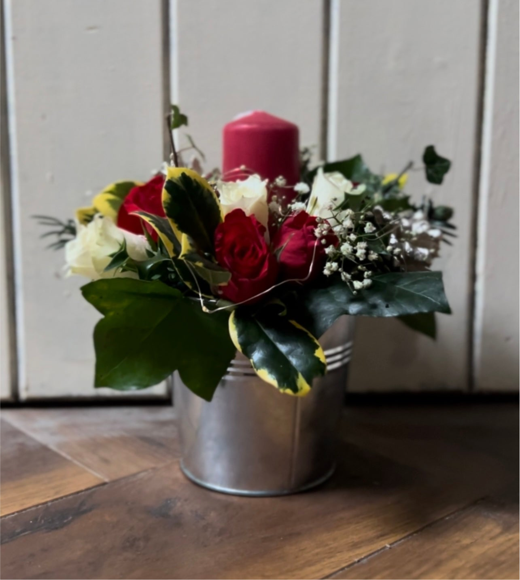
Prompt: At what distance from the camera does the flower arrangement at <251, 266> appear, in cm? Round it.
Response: 63 centimeters

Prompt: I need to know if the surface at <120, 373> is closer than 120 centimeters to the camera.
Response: Yes

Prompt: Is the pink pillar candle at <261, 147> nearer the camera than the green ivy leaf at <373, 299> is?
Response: No

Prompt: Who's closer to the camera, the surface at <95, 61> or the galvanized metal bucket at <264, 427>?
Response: The galvanized metal bucket at <264, 427>

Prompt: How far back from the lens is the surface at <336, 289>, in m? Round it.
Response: 0.66 meters

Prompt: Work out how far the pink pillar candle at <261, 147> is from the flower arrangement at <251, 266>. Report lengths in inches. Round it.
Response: 6 inches

